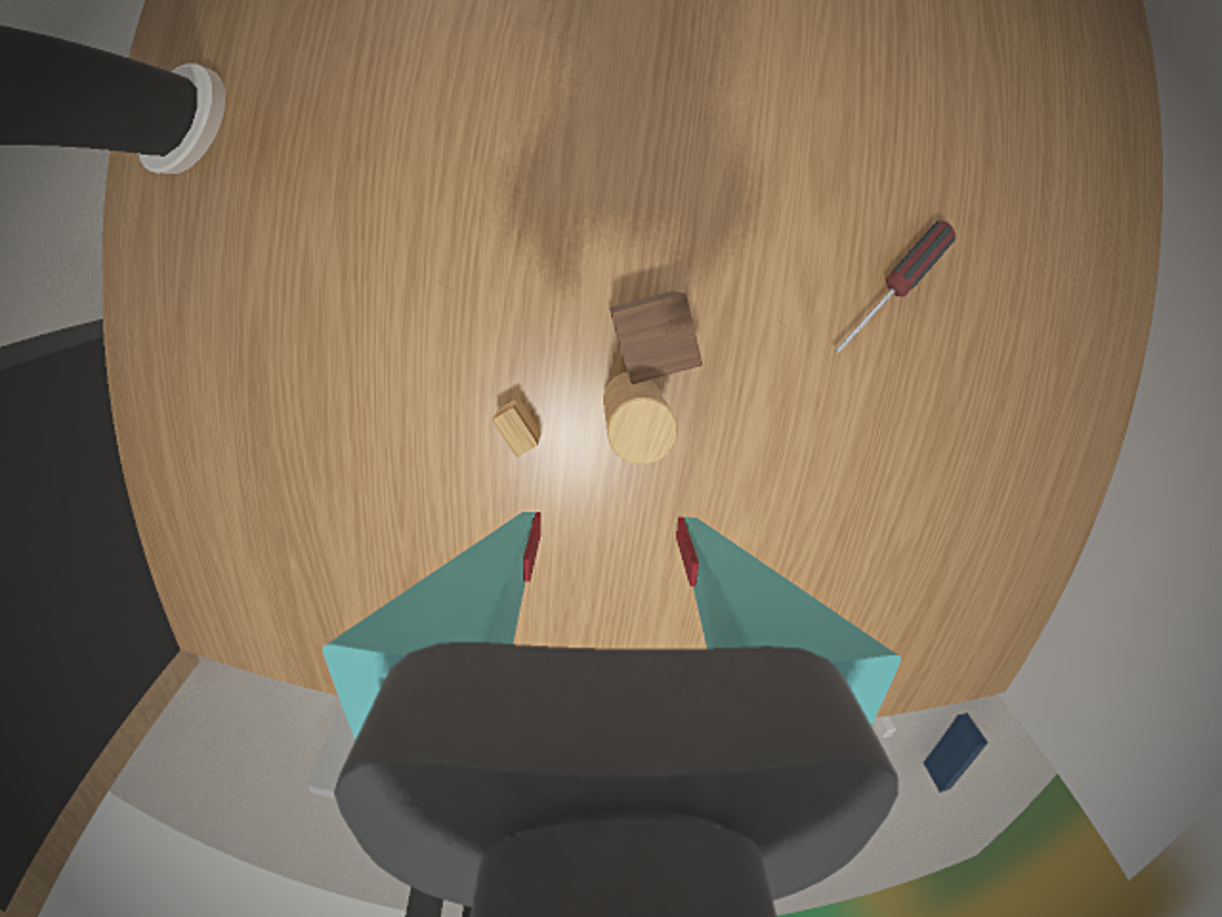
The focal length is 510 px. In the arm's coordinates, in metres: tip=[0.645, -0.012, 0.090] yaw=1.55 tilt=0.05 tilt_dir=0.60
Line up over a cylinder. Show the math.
Cylinder: pixel (638, 421)
Where the gripper would land: (598, 400)
Error right in the image ~ 0.019 m
Error up in the image ~ 0.008 m (as if seen from straight overhead; perspective puts the point's pixel below the landing spot)
Image right, in the arm's axes = (cos(yaw), sin(yaw)) = (cos(1.55), sin(1.55)) = (0.021, 1.000)
Image up, in the arm's axes = (-sin(yaw), cos(yaw)) = (-1.000, 0.021)
Move = error right * image right + error up * image up = 0.019 * (0.021, 1.000) + 0.008 * (-1.000, 0.021) = (-0.008, 0.019) m
Target = tip + move = (0.645, -0.012) + (-0.008, 0.019) = (0.637, 0.007) m
Distance to move = sqrt((-0.008)**2 + 0.019**2) = 0.021 m
Lined up before the move (within 0.02 m)? 0.021 >= 0.02, so no
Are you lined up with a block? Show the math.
Block: pixel (516, 426)
Where the gripper would land: (598, 400)
Error right in the image ~ -0.051 m
Error up in the image ~ -0.011 m
Image right, in the arm's axes = (cos(yaw), sin(yaw)) = (cos(1.55), sin(1.55)) = (0.021, 1.000)
Image up, in the arm's axes = (-sin(yaw), cos(yaw)) = (-1.000, 0.021)
Move = error right * image right + error up * image up = -0.051 * (0.021, 1.000) + (-0.011) * (-1.000, 0.021) = (0.010, -0.051) m
Target = tip + move = (0.645, -0.012) + (0.010, -0.051) = (0.655, -0.063) m
Distance to move = sqrt(0.010**2 + (-0.051)**2) = 0.052 m
Lined up (within 0.02 m)? 0.052 >= 0.02, so no
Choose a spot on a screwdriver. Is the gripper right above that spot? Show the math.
Screwdriver: pixel (911, 268)
Where the gripper would land: (598, 400)
Error right in the image ~ 0.209 m
Error up in the image ~ 0.111 m
Image right, in the arm's axes = (cos(yaw), sin(yaw)) = (cos(1.55), sin(1.55)) = (0.021, 1.000)
Image up, in the arm's axes = (-sin(yaw), cos(yaw)) = (-1.000, 0.021)
Move = error right * image right + error up * image up = 0.209 * (0.021, 1.000) + 0.111 * (-1.000, 0.021) = (-0.107, 0.211) m
Target = tip + move = (0.645, -0.012) + (-0.107, 0.211) = (0.538, 0.199) m
Distance to move = sqrt((-0.107)**2 + 0.211**2) = 0.237 m
Lined up (within 0.02 m)? 0.237 >= 0.02, so no
